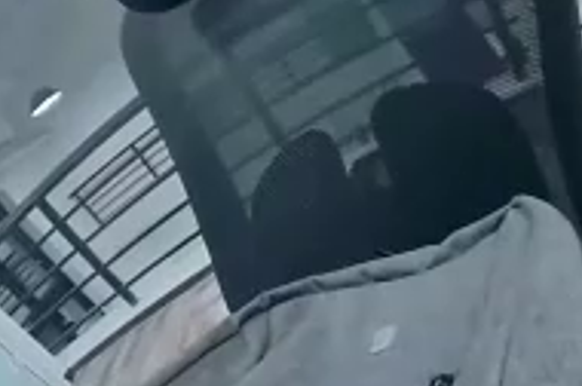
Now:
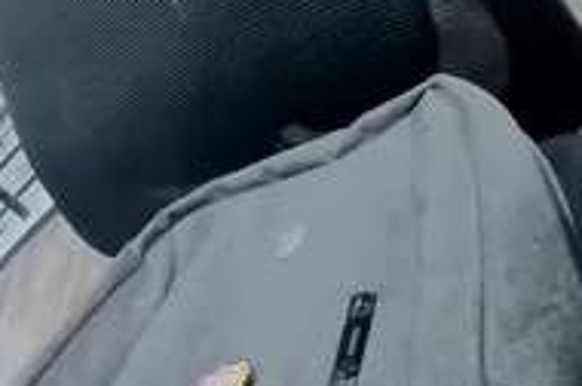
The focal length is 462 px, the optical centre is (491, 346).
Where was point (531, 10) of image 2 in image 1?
out of view
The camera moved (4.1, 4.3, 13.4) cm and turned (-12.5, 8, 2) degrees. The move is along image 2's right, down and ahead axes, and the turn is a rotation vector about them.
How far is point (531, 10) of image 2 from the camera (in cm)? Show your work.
Match in image 1: out of view, so can't triangulate
Depth ≈ 24.2 cm
